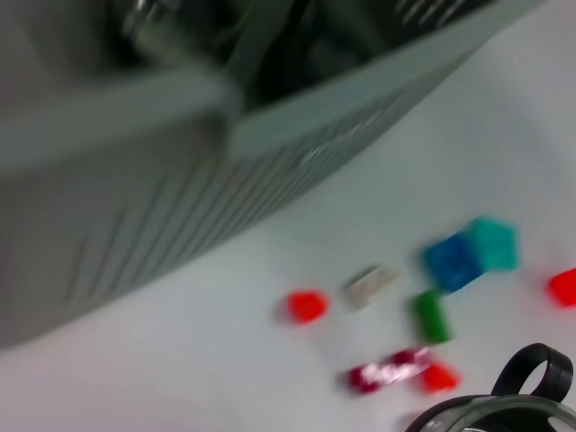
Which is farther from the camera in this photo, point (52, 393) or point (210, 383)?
point (210, 383)

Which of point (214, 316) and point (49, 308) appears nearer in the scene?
point (49, 308)

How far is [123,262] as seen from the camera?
204 millimetres

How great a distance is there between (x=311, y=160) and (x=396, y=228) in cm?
14.3

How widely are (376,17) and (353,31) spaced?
0.063 ft

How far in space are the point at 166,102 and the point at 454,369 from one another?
292mm

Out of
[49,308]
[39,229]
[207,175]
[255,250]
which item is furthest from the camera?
[255,250]

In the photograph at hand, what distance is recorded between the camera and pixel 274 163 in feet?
0.659

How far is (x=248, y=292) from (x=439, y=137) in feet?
0.654

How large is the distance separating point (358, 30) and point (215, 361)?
0.863 ft

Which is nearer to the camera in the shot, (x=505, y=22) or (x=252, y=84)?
(x=505, y=22)

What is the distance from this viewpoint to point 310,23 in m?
0.332

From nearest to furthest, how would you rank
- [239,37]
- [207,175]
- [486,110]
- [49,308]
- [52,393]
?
1. [207,175]
2. [49,308]
3. [52,393]
4. [239,37]
5. [486,110]

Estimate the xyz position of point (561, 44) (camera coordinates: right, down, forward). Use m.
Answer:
(0.263, -0.166, 0.521)

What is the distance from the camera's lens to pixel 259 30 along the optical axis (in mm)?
371

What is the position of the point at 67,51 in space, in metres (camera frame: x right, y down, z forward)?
(-0.120, -0.094, 0.308)

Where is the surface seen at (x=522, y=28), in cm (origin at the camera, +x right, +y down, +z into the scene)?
(21.9, -17.5, 50.5)

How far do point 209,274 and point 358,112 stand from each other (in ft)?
0.429

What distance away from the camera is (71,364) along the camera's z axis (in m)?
0.254

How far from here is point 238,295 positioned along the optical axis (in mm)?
299

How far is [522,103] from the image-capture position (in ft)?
1.522

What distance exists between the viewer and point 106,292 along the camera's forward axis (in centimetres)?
23.7

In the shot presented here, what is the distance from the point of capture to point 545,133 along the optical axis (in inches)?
18.18
